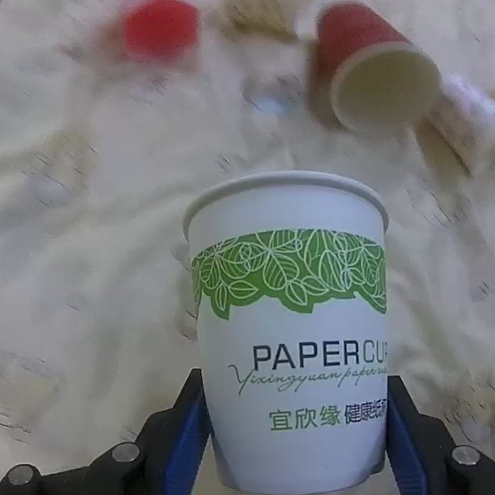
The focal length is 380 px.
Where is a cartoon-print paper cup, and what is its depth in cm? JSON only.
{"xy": [287, 250], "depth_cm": 9.2}
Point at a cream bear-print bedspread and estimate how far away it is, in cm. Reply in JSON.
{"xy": [41, 304], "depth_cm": 17.2}
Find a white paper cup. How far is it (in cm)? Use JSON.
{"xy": [473, 123], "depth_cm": 25.2}
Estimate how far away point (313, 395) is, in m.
0.088
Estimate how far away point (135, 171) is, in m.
0.220
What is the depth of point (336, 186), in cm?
9.6
